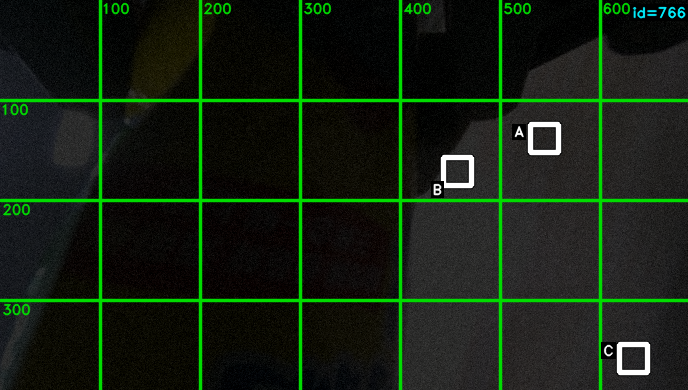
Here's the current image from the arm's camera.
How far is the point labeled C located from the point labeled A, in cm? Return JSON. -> {"estimate_cm": 12.9}
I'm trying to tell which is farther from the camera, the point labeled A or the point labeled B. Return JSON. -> {"estimate": "point labeled B"}
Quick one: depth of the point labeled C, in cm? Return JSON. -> {"estimate_cm": 14.9}
